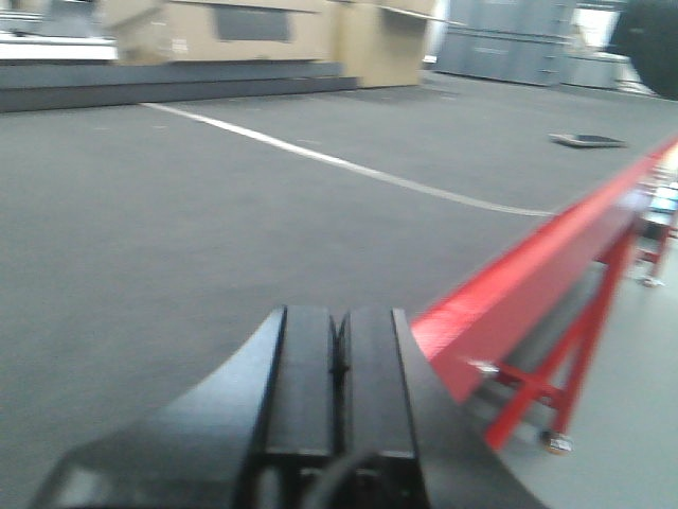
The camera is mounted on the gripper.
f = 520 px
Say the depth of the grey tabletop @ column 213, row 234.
52.3 centimeters.

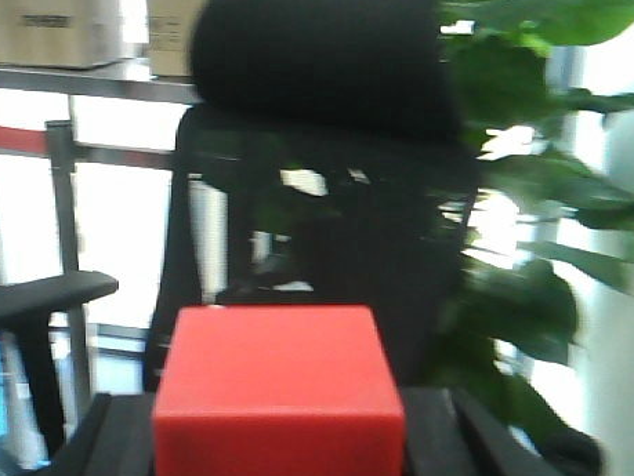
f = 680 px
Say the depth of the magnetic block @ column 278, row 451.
8.2 centimeters.

